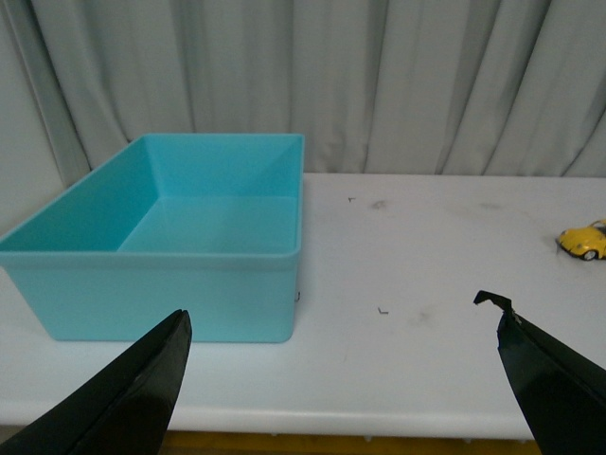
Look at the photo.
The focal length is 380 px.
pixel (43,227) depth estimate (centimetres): 35.2
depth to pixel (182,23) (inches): 21.3
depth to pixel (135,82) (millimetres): 592
